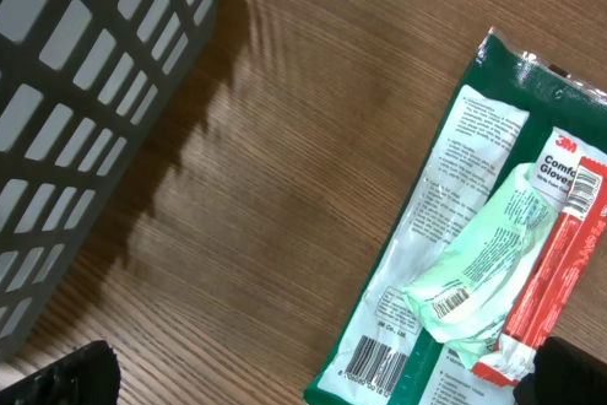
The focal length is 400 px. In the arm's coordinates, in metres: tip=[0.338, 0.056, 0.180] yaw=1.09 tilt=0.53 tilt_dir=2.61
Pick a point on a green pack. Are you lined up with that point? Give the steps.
Green pack: at (393, 387)
Where the gripper would land: (317, 288)
Offset right in the picture ≈ 0.053 m
Offset up in the picture ≈ -0.064 m
Picture right, in the arm's axes = (cos(yaw), sin(yaw)) = (cos(1.09), sin(1.09)) = (0.462, 0.887)
Picture up, in the arm's axes = (-sin(yaw), cos(yaw)) = (-0.887, 0.462)
Move = offset right × picture right + offset up × picture up = 0.053 × (0.462, 0.887) + (-0.064) × (-0.887, 0.462) = (0.081, 0.017) m
New position = tip + move = (0.338, 0.056) + (0.081, 0.017) = (0.419, 0.073) m
Distance to move = √(0.081² + 0.017²) = 0.083 m
Lined up (within 0.02 m)? 0.083 ≥ 0.02, so no
